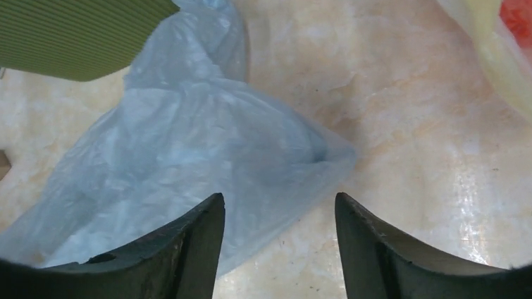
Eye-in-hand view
For a person standing where the camera is and facing the same way, which hand, right or left, is farther from the small wooden block located at [0, 166]? -> Right
If I add a logo on one half, which half keeps it off the small wooden block located at [0, 166], left or right? -> Right
